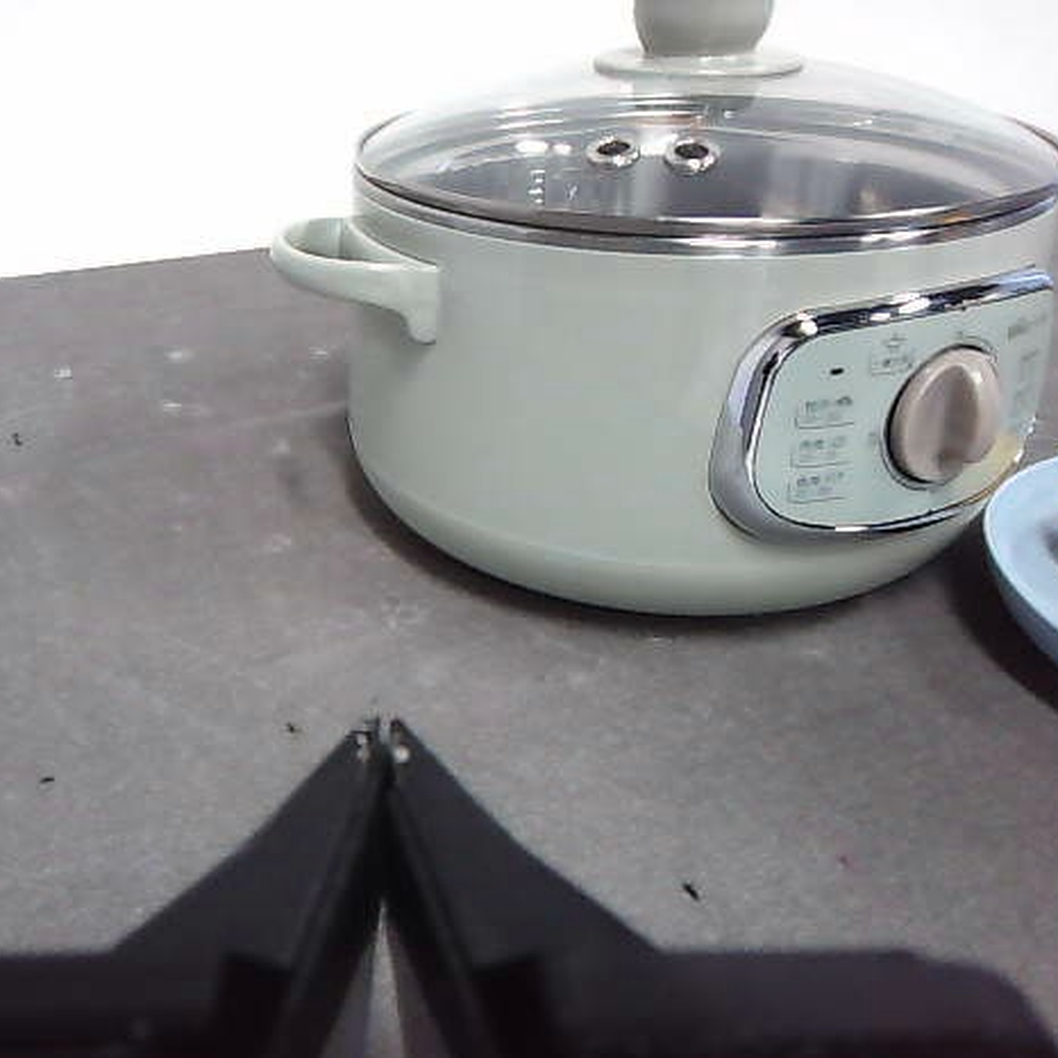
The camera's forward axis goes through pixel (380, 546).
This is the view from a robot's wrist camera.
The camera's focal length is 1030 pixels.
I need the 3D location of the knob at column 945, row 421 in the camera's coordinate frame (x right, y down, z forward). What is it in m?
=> (0.159, -0.035, 0.290)
